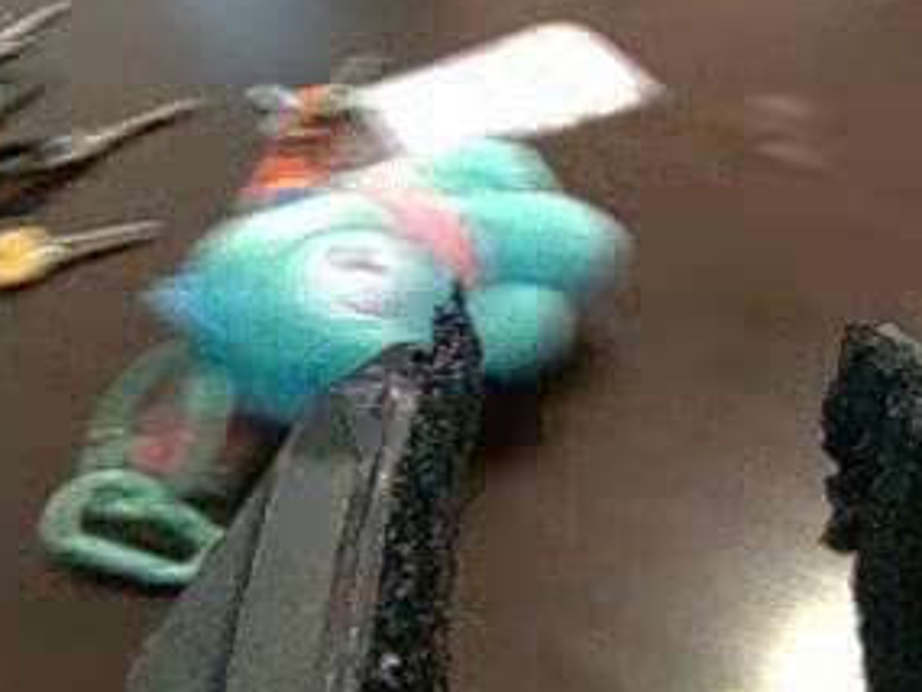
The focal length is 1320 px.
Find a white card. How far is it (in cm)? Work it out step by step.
Pixel: (541, 79)
Edge pixels: (378, 126), (624, 56)
Size in the image = sqrt((624 - 378)**2 + (126 - 56)**2) = 256 px
Physical size ~ 8.6 cm
Depth = focal length * physical size / size in the image = 1320 * 8.6 / 256 = 44.3 cm
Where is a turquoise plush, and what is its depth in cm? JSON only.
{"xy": [312, 286], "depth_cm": 27.2}
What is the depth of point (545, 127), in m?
0.404
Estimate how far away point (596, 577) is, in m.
0.262
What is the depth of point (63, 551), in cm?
28.2
